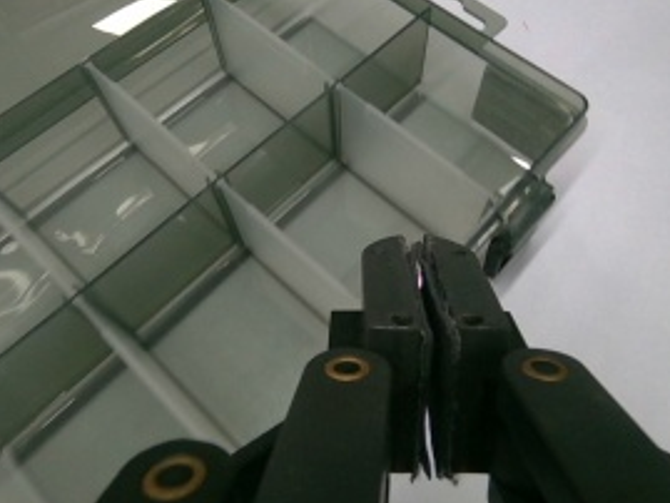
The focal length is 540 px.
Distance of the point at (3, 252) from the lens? 19.0 cm from the camera.
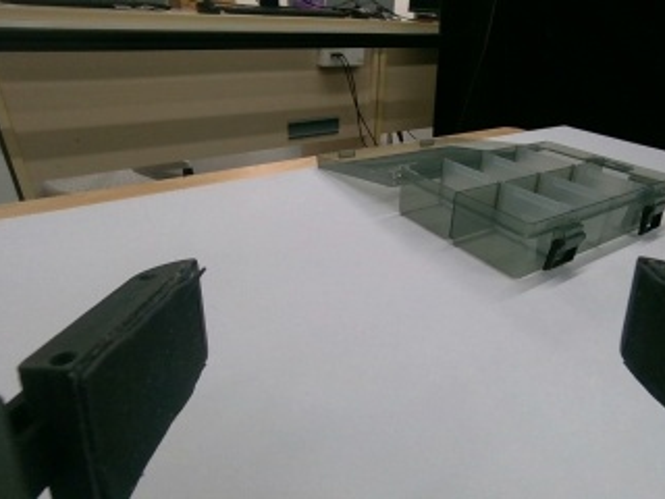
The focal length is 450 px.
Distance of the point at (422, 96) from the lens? 174.4 cm from the camera.
